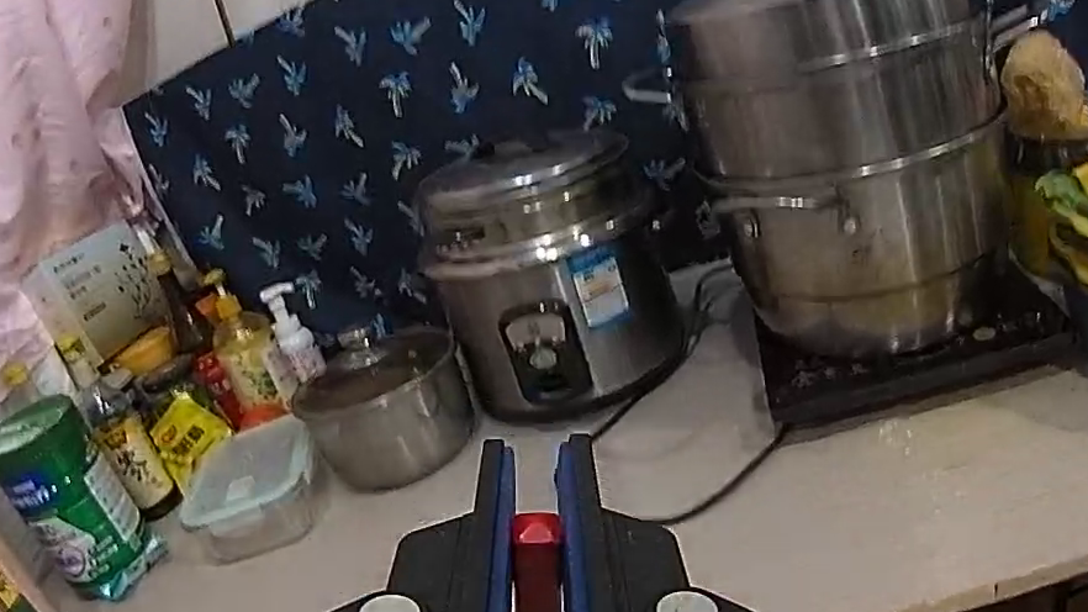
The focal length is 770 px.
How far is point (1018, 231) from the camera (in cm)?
68.3
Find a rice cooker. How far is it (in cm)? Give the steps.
Position in the image: (554, 275)
Endpoints: (441, 305), (655, 253)
Size in pixels = sqrt((655 - 441)**2 + (305 - 253)**2) = 220 px
True size ~ 22.2 cm
Depth = focal length * true size / size in pixels = 770 * 22.2 / 220 = 77.7 cm
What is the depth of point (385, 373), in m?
0.761
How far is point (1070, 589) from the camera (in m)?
0.538
